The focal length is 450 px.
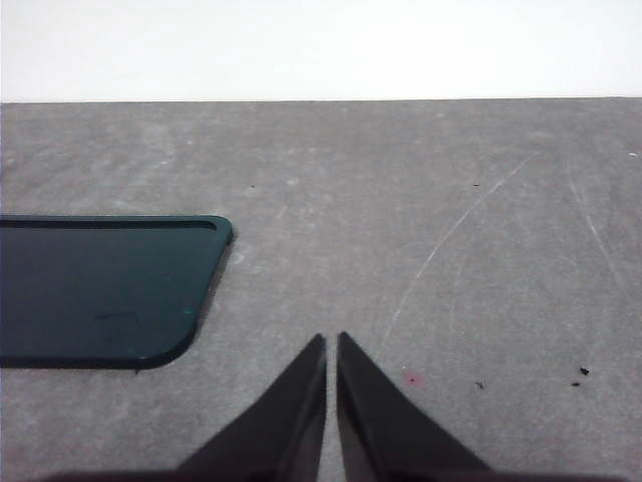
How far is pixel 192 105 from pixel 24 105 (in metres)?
0.260

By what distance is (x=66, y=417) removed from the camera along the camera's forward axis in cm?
23.7

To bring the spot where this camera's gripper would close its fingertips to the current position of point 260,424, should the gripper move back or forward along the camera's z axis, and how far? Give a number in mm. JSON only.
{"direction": "back", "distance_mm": 45}

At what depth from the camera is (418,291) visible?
1.036 ft

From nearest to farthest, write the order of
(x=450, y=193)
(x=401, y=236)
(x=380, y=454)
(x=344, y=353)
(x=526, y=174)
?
(x=380, y=454) < (x=344, y=353) < (x=401, y=236) < (x=450, y=193) < (x=526, y=174)

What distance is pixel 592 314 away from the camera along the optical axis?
0.294 meters

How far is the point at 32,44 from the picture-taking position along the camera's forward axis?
25.65 inches

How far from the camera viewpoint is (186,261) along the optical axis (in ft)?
1.134

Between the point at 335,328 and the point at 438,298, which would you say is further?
the point at 438,298

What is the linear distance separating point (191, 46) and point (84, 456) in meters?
0.576

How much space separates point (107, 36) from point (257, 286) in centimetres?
52.3

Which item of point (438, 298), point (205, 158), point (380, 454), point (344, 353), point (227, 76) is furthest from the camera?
point (227, 76)

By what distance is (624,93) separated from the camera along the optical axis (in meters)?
0.662

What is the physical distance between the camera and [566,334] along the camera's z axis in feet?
0.916

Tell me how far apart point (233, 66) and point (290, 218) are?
1.184 feet

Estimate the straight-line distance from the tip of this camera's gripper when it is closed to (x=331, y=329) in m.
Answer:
0.165

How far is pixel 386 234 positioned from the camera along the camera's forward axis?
37.8cm

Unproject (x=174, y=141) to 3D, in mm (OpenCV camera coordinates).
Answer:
(-190, -121, 557)

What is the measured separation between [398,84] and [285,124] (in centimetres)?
18.7

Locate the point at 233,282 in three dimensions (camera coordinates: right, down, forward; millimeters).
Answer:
(-70, 31, 329)

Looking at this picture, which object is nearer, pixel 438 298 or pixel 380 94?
pixel 438 298

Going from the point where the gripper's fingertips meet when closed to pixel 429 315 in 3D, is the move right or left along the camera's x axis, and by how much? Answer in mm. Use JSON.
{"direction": "right", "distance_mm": 65}

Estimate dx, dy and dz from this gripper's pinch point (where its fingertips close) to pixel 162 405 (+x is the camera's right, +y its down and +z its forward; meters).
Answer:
(-0.090, 0.059, 0.120)

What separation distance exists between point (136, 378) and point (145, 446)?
4.6 cm

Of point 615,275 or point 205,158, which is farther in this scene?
point 205,158

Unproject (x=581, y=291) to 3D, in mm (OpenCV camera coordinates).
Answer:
(173, 36, 313)

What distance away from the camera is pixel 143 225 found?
1.280ft
